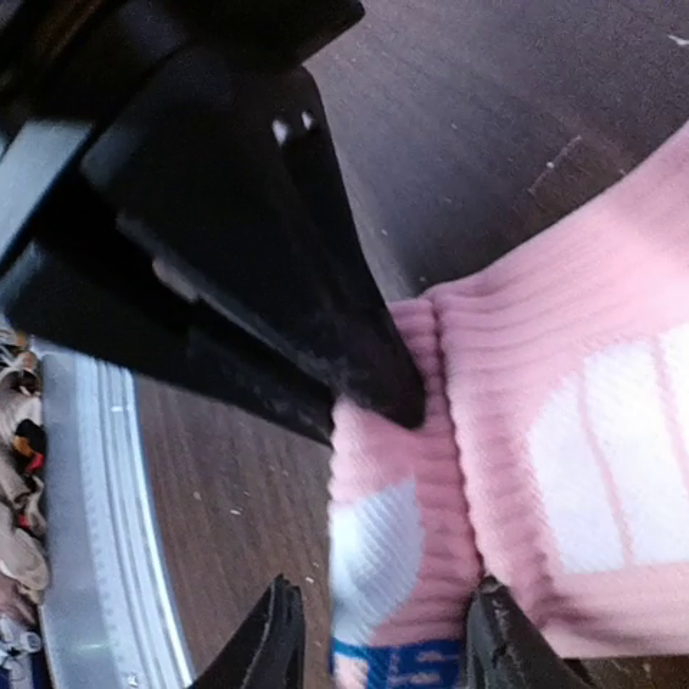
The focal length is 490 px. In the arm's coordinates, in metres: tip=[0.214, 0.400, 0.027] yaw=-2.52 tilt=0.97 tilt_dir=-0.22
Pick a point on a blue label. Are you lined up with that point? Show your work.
Blue label: at (429, 663)
Where the gripper would land if lowered vertically: (385, 602)
Gap right in the picture ≈ 0.014 m
Gap up in the picture ≈ -0.010 m
Picture right, in the arm's axes = (cos(yaw), sin(yaw)) = (cos(-2.52), sin(-2.52)) = (-0.813, -0.582)
Picture up, in the arm's axes = (-sin(yaw), cos(yaw)) = (0.582, -0.813)
Move = gap right × picture right + gap up × picture up = 0.014 × (-0.813, -0.582) + (-0.010) × (0.582, -0.813) = (-0.017, 0.000) m
Target = tip + move = (0.214, 0.400) + (-0.017, 0.000) = (0.197, 0.400) m
Length of the move = √((-0.017)² + 0.000²) = 0.017 m
Lined up (within 0.02 m)? 0.017 < 0.02, so yes
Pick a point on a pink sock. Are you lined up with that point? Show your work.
Pink sock: at (620, 452)
Where the gripper would land if lowered vertically: (385, 602)
Gap right in the picture ≈ 0.046 m
Gap up in the picture ≈ 0.030 m
Picture right, in the arm's axes = (cos(yaw), sin(yaw)) = (cos(-2.52), sin(-2.52)) = (-0.813, -0.582)
Picture up, in the arm's axes = (-sin(yaw), cos(yaw)) = (0.582, -0.813)
Move = gap right × picture right + gap up × picture up = 0.046 × (-0.813, -0.582) + 0.030 × (0.582, -0.813) = (-0.020, -0.051) m
Target = tip + move = (0.214, 0.400) + (-0.020, -0.051) = (0.194, 0.349) m
Length of the move = √((-0.020)² + (-0.051)²) = 0.055 m
Lined up (within 0.02 m)? 0.055 ≥ 0.02, so no
